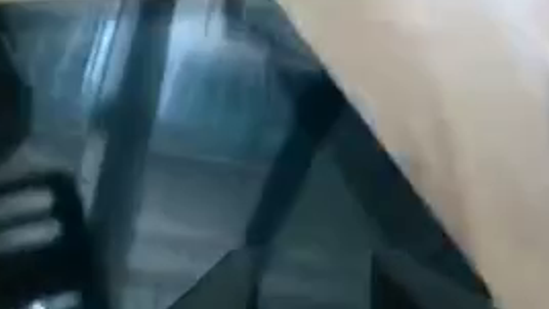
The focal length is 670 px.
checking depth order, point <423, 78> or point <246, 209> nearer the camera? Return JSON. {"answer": "point <246, 209>"}
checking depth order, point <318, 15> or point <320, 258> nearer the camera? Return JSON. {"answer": "point <320, 258>"}
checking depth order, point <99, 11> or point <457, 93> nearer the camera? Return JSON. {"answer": "point <99, 11>"}
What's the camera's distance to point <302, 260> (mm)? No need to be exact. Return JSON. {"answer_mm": 138}
